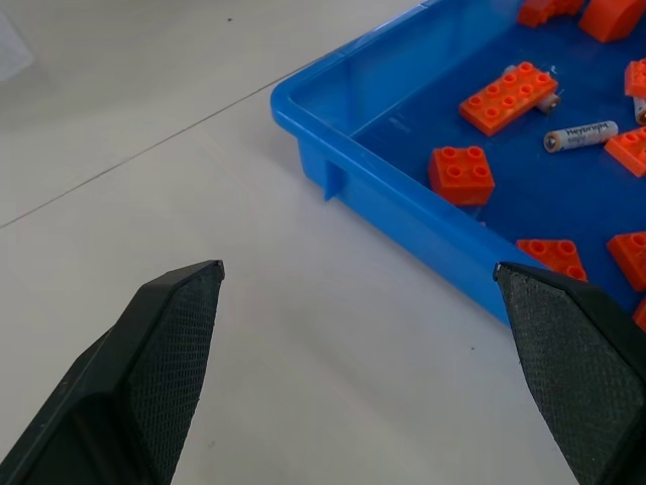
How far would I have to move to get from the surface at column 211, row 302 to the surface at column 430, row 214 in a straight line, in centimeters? About 10.4 centimeters.
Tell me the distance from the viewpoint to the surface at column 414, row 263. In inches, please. I'd estimate 8.5 inches.
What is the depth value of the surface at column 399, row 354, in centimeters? About 18.7 centimeters.
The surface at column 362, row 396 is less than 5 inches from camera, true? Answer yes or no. no
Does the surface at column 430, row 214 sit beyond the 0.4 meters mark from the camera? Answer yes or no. no
